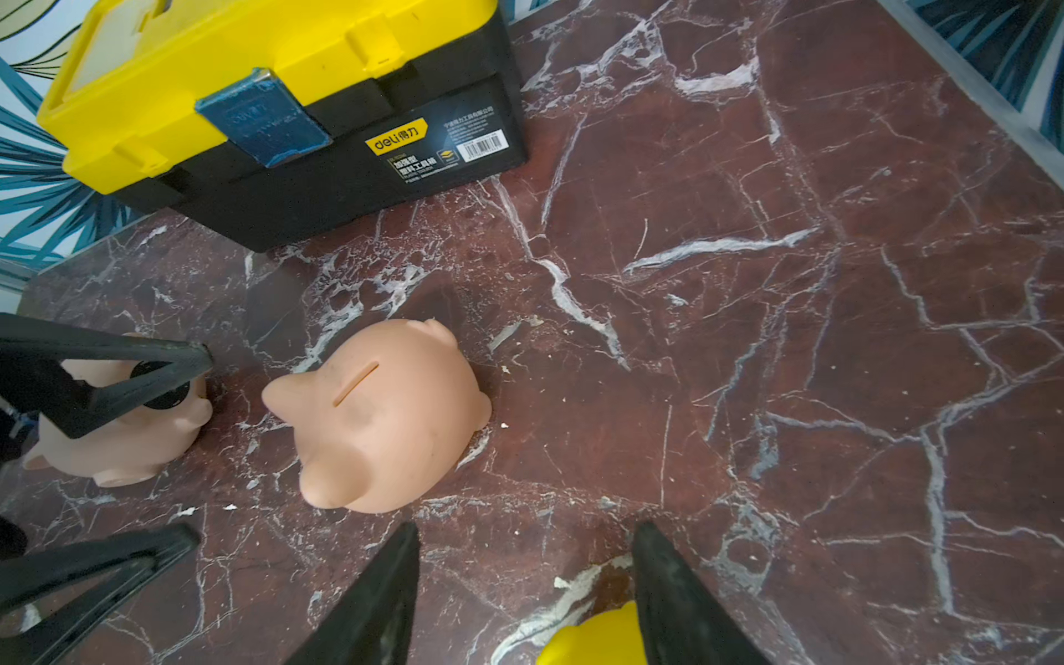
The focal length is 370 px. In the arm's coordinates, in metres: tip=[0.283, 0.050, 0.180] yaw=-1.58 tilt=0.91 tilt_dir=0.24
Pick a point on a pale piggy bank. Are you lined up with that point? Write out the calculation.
Pale piggy bank: pixel (115, 449)
Where the gripper would land if lowered straight down: (602, 516)
Gap right in the picture ≈ -0.376 m
Gap up in the picture ≈ 0.039 m
Picture right, in the arm's axes = (cos(yaw), sin(yaw)) = (cos(-1.58), sin(-1.58)) = (-0.009, -1.000)
Picture up, in the arm's axes = (-sin(yaw), cos(yaw)) = (1.000, -0.009)
Move = gap right × picture right + gap up × picture up = -0.376 × (-0.009, -1.000) + 0.039 × (1.000, -0.009) = (0.042, 0.376) m
New position = tip + move = (0.283, 0.050) + (0.042, 0.376) = (0.325, 0.426) m
Distance to move = √(0.042² + 0.376²) = 0.378 m
Lined up (within 0.02 m)? 0.378 ≥ 0.02, so no
